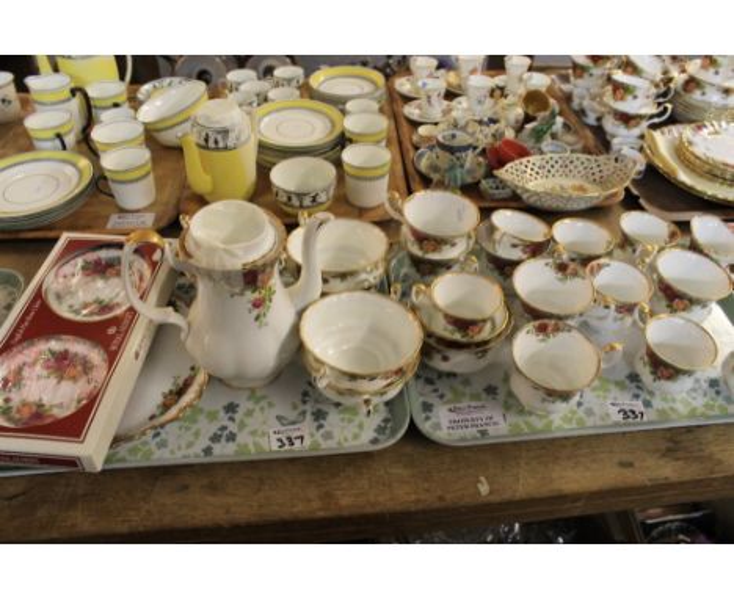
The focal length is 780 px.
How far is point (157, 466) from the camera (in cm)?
76.5
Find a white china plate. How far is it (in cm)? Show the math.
Location: (162, 388)
Edge pixels: (130, 439), (182, 348)
Apparent size = sqrt((182 - 130)^2 + (439 - 348)^2) = 105 px
Actual size: about 10.8 cm
Distance = focal length * actual size / apparent size = 780 * 10.8 / 105 = 80.2 cm
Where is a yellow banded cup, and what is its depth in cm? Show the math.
Location: (60, 98)
Edge pixels: (25, 77), (90, 116)
Apparent size = sqrt((90 - 25)^2 + (116 - 77)^2) = 76 px
Actual size: about 11.1 cm
Distance = focal length * actual size / apparent size = 780 * 11.1 / 76 = 113.9 cm
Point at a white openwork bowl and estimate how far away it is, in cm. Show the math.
Location: (566, 179)
Edge pixels: (496, 176), (631, 176)
Apparent size = 631 - 496 = 135 px
Actual size: about 19.0 cm
Distance = focal length * actual size / apparent size = 780 * 19.0 / 135 = 109.8 cm
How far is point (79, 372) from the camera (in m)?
0.78
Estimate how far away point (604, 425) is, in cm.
80.4
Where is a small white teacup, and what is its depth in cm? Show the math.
Location: (554, 364)
Edge pixels: (510, 381), (615, 344)
Apparent size = sqrt((615 - 510)^2 + (381 - 344)^2) = 111 px
Actual size: about 12.0 cm
Distance = focal length * actual size / apparent size = 780 * 12.0 / 111 = 84.3 cm
